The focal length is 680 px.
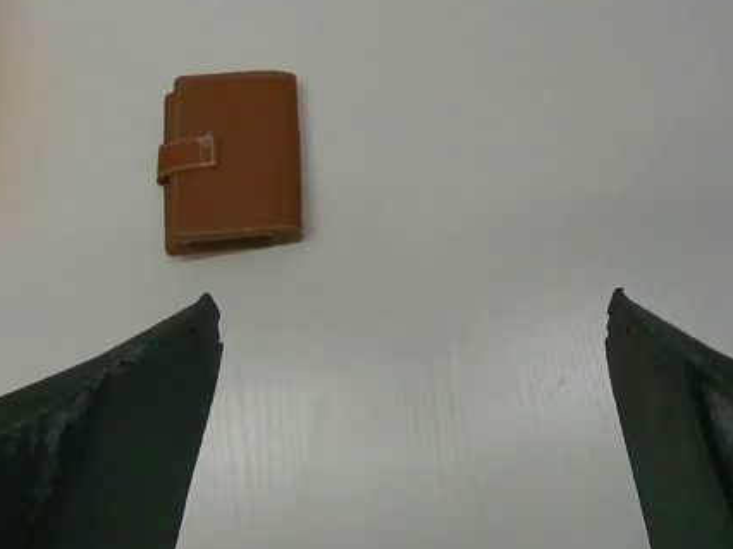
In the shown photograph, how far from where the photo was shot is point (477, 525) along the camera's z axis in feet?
1.092

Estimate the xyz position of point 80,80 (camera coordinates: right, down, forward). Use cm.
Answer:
(-18.4, -12.6, 44.7)

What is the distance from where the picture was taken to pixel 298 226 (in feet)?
1.242

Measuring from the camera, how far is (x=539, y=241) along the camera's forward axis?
367 millimetres

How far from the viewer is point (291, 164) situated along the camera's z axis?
1.273ft

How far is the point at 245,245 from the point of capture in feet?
1.295

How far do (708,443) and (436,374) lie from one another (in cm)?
26.6

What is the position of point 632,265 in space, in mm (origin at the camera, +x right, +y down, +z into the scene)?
(144, -4, 354)

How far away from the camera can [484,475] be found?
0.338m

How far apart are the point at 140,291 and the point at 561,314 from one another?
9.27 inches

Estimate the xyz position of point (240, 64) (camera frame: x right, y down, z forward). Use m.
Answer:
(-0.080, -0.133, 0.431)

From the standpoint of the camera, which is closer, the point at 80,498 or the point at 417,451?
the point at 80,498

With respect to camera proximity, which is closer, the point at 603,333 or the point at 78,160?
the point at 603,333

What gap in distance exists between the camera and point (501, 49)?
1.326ft

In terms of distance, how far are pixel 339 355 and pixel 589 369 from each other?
131 millimetres

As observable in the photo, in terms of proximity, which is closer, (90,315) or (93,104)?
(90,315)

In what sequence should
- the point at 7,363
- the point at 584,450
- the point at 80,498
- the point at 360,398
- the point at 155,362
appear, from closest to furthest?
the point at 80,498 → the point at 155,362 → the point at 584,450 → the point at 360,398 → the point at 7,363

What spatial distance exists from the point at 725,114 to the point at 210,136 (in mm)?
299

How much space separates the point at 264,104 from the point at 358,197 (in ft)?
0.257

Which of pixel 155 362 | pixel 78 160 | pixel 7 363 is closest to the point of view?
pixel 155 362

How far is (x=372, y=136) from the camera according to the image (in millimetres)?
401

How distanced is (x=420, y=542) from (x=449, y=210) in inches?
6.84

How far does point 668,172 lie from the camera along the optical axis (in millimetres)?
365
